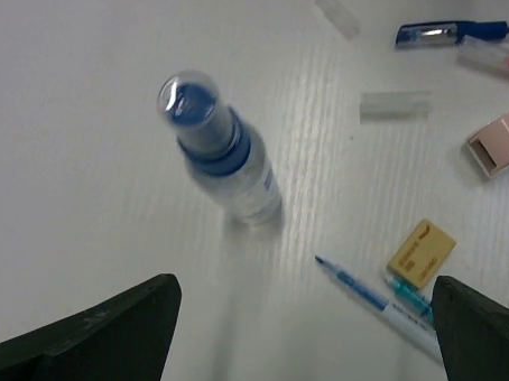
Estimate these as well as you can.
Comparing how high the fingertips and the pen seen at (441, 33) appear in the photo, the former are lower.
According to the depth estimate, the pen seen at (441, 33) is 10 inches from the camera.
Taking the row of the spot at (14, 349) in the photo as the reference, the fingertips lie above it.
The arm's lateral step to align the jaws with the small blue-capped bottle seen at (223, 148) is 1 inch left.
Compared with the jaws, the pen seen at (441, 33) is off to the right.
